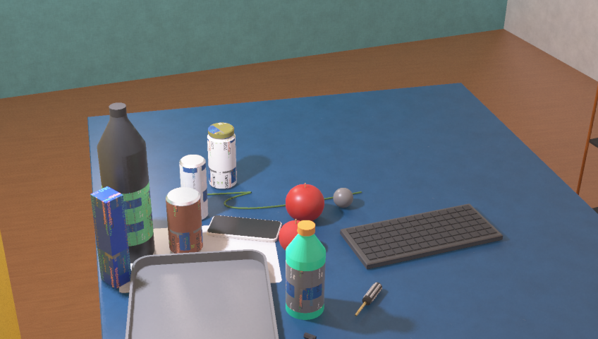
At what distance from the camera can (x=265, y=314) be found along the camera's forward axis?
1474 millimetres

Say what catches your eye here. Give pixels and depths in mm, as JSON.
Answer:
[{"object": "box", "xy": [111, 236], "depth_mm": 1484}, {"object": "bottle", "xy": [305, 273], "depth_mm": 1419}]

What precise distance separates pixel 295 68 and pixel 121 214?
9.519ft

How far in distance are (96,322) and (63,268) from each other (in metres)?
0.323

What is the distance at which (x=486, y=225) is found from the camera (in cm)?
170.9

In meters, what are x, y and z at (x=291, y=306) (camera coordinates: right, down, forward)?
(-0.013, 0.240, 1.465)

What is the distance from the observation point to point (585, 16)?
13.815 ft

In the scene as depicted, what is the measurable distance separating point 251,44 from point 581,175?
2179mm

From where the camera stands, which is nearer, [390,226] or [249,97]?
[390,226]

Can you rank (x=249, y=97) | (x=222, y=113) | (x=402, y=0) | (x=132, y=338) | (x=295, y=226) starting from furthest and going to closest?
(x=402, y=0)
(x=249, y=97)
(x=222, y=113)
(x=295, y=226)
(x=132, y=338)

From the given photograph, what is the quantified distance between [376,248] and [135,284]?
0.467 meters

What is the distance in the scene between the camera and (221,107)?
2229mm

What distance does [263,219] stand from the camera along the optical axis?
1733 mm

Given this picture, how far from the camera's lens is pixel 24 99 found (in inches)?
155.19

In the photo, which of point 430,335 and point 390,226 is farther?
point 390,226

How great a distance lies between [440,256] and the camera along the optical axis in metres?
1.642

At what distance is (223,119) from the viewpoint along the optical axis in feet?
7.103

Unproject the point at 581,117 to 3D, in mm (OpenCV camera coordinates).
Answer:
(1295, -238, 3839)
